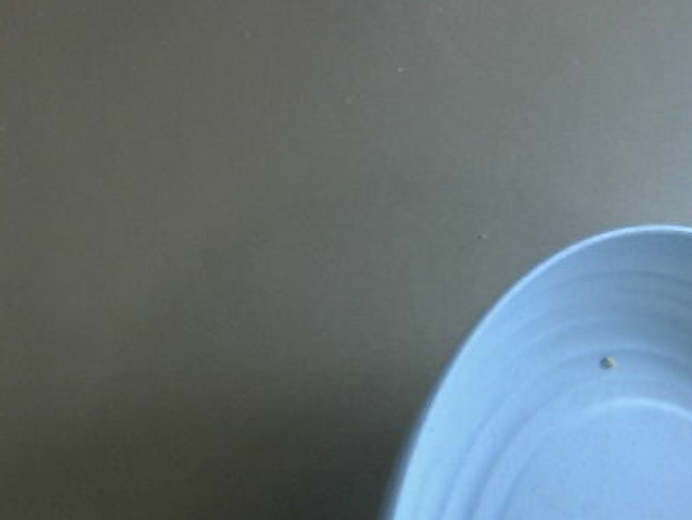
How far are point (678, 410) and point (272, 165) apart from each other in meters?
0.145

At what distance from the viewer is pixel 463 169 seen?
0.859ft

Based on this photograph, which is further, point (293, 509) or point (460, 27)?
point (460, 27)

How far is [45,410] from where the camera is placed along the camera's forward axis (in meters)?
0.193

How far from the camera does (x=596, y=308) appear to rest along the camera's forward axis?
0.687ft

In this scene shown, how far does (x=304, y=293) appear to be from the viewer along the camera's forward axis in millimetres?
228

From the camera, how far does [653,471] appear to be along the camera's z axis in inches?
8.56

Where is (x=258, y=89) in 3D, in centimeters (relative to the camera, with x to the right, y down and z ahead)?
(-2.9, -5.5, 23.9)

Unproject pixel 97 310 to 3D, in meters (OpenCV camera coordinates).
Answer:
(-0.070, 0.014, 0.204)

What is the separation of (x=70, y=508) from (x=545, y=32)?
0.779ft

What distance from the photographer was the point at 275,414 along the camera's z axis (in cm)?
21.6

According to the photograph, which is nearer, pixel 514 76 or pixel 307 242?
pixel 307 242

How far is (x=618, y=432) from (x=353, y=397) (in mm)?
77

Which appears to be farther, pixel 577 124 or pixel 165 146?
pixel 577 124

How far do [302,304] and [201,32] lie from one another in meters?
0.093

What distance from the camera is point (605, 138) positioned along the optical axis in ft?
0.953

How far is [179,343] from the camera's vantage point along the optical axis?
210mm

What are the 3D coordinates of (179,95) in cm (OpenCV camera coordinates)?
(-5.2, -5.1, 22.8)

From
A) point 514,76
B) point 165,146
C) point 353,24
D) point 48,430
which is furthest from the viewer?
point 514,76

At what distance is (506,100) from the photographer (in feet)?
0.907

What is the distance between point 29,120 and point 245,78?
2.69 inches

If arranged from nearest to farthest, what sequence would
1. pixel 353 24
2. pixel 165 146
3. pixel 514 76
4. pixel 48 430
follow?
pixel 48 430 < pixel 165 146 < pixel 353 24 < pixel 514 76

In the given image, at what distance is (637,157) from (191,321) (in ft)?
0.616
